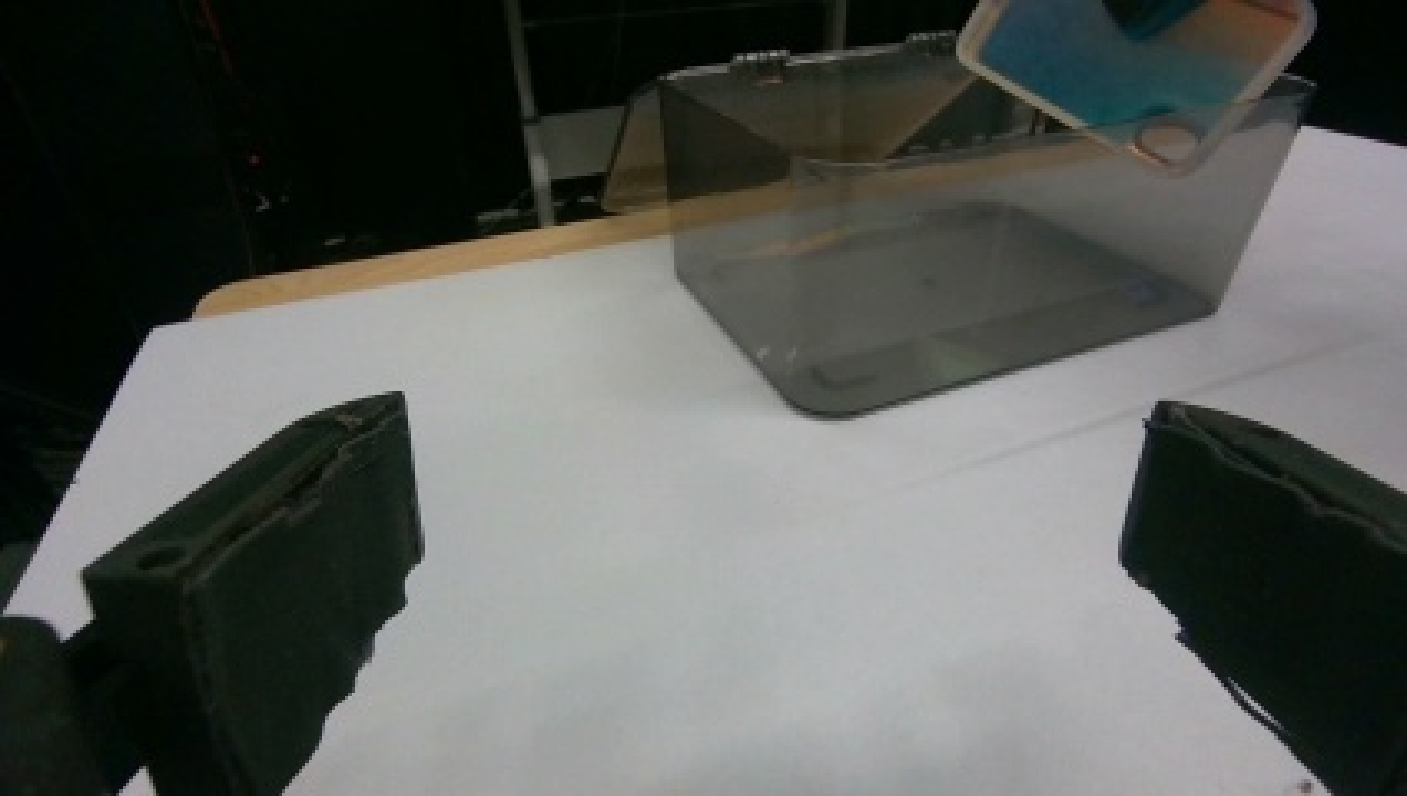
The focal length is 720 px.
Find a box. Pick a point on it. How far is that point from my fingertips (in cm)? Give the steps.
Where the fingertips would meet: at (769, 440), depth ~ 11.2 cm
Box: at (924, 243), depth ~ 24.2 cm
Ahead = object depth - fingertip depth = 24.2 - 11.2 = 13.0 cm
Right of the fingertips ~ 6.5 cm
Down from the fingertips ~ -5.9 cm
Distance = sqrt(ahead**2 + right**2 + down**2) = sqrt(13.0**2 + 6.5**2 + (-5.9)**2) = 15.7 cm
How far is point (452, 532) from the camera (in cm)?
23.3
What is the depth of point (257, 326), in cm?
35.6
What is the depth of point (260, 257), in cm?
135.9
